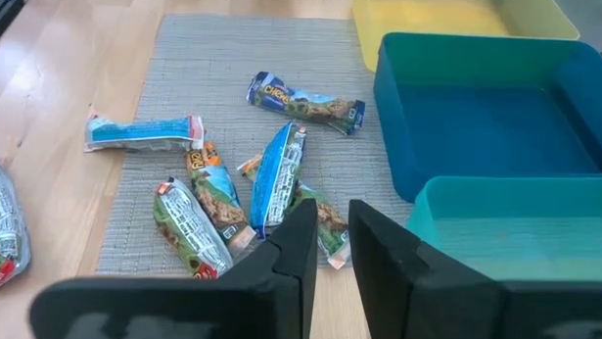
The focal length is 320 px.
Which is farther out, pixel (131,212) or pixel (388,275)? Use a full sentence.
As for pixel (131,212) and pixel (388,275), the farther away is pixel (131,212).
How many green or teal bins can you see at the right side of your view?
I can see one teal-green bin, at the lower right, next to a darker blue one.
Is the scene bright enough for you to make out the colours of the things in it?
Yes, the scene is brightly lit and the colours are easy to tell apart.
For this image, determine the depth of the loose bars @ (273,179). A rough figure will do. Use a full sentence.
Along the camera's viewing axis, the loose bars @ (273,179) is 28 cm out.
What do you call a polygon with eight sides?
An octagon
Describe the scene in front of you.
Several wrapped snack bars lie scattered on a grey woven mat, which rests on a light wooden surface. To the right are open plastic bins in yellow, blue and teal. My dark gripper fingers reach in from the bottom of the view.
